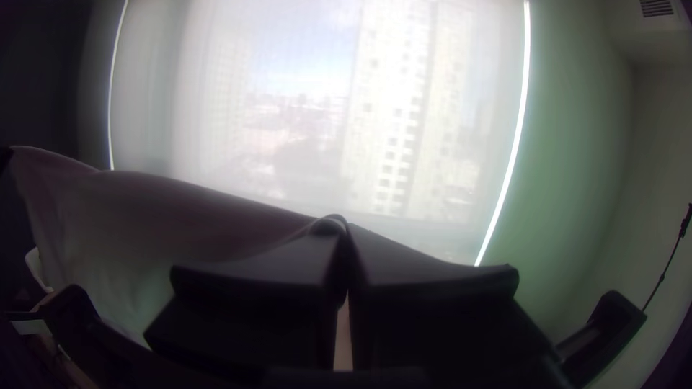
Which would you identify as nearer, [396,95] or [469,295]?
[469,295]

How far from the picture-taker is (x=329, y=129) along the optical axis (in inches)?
24.37

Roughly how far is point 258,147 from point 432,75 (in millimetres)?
494

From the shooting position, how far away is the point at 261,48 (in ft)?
1.903

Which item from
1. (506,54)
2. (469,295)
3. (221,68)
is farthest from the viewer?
(221,68)

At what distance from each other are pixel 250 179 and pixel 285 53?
1.199 feet

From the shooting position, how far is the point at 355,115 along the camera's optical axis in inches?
23.77

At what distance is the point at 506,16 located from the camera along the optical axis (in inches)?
18.75

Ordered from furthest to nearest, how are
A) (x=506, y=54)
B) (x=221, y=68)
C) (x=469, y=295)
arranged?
(x=221, y=68) > (x=506, y=54) > (x=469, y=295)

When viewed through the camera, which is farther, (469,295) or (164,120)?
(164,120)

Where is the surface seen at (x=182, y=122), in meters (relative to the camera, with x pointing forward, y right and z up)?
(0.659, -0.528, 0.135)

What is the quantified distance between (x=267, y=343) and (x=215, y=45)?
0.764m

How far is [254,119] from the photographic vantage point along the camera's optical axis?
633mm

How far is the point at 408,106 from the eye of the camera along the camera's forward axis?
0.583 meters

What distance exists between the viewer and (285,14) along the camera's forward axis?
54.9cm

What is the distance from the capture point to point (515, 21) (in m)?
0.474

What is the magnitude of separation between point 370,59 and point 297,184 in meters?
0.379

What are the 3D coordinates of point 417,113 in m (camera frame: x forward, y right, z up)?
(0.585, 0.173, 0.127)

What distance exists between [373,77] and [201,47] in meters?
0.521

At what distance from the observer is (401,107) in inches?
23.06

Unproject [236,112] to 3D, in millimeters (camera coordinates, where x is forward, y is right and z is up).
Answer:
(633, -306, 146)

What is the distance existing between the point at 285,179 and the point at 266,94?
0.778ft
